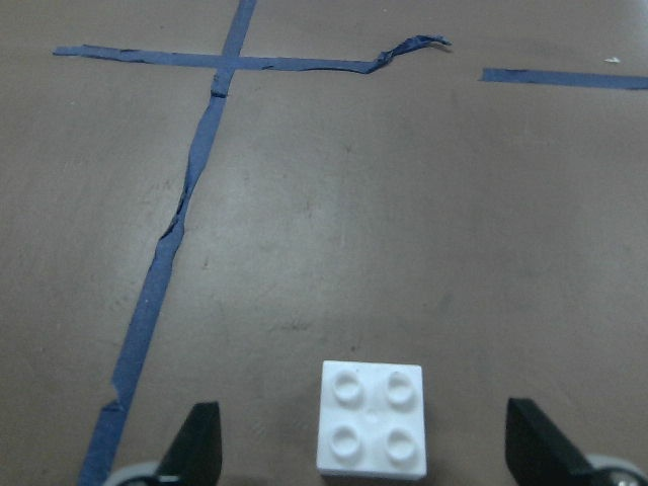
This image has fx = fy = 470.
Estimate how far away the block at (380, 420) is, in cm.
14.1
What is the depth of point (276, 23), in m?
0.273
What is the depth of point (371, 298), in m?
0.183
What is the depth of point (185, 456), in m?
0.114
